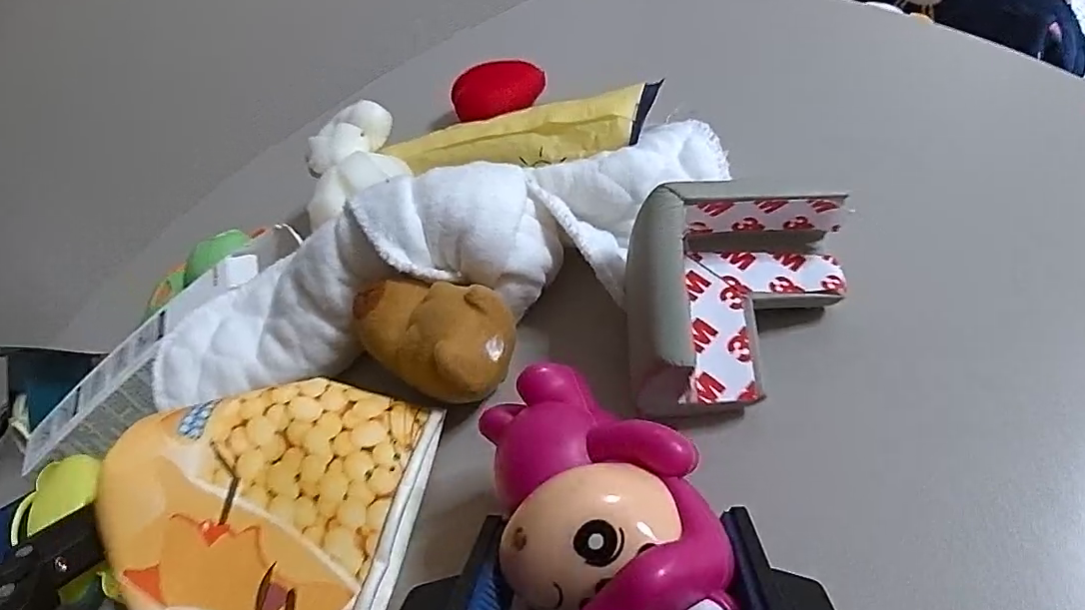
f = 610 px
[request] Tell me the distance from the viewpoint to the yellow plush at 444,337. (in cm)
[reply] approximately 14.9 cm
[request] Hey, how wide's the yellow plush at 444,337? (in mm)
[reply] approximately 30 mm
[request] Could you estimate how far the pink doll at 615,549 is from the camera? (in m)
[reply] approximately 0.094 m
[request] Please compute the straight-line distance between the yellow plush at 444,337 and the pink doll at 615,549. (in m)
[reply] approximately 0.079 m
